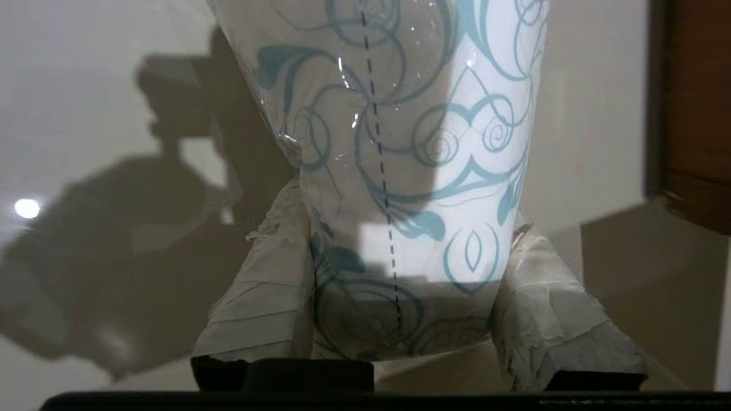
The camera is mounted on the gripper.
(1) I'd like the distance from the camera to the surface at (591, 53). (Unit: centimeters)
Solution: 12.2 centimeters
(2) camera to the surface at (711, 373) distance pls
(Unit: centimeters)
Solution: 28.5 centimeters
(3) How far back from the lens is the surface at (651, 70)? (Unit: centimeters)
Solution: 12.7 centimeters
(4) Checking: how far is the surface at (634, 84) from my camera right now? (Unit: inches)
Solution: 5.0 inches
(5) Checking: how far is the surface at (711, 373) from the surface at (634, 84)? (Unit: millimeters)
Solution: 289 millimeters
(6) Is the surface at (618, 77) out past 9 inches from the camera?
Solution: nope
